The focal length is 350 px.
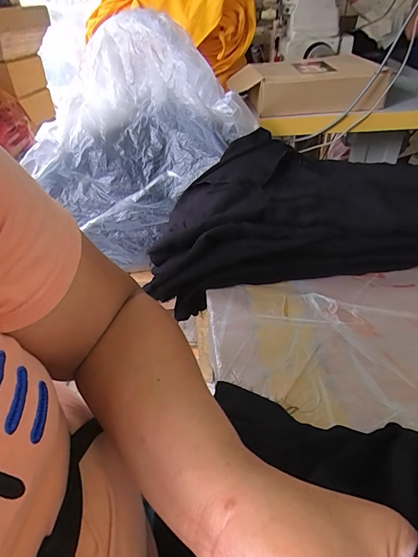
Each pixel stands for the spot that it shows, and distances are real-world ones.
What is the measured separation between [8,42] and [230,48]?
1180 mm

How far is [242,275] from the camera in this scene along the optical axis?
48.4 cm

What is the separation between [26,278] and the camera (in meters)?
0.186

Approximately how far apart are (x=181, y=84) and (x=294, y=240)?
38.4 cm

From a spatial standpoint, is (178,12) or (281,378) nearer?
(281,378)

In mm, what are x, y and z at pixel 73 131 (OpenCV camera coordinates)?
(-265, -289, 694)

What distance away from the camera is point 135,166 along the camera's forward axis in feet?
2.351

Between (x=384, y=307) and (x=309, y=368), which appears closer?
(x=309, y=368)

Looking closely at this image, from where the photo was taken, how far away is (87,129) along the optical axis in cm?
68.8

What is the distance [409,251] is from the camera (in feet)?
1.598

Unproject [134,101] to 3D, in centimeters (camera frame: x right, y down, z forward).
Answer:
(-15.0, -35.7, 71.4)

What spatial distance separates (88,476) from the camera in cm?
24.4

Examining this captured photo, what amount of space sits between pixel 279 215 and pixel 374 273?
157 millimetres

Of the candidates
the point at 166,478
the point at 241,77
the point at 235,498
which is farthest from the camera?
the point at 241,77

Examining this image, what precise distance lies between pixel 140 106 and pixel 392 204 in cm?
51.0

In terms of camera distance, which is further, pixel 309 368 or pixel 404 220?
pixel 404 220

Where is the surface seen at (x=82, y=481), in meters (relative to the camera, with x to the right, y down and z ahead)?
(-0.086, 0.138, 0.240)

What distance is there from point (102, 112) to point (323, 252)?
530 mm

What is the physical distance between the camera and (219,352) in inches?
15.34

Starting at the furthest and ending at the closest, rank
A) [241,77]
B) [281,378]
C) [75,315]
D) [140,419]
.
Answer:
[241,77] → [281,378] → [75,315] → [140,419]

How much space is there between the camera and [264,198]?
0.581 meters

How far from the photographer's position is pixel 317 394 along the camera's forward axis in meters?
0.344

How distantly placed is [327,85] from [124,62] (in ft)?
1.328
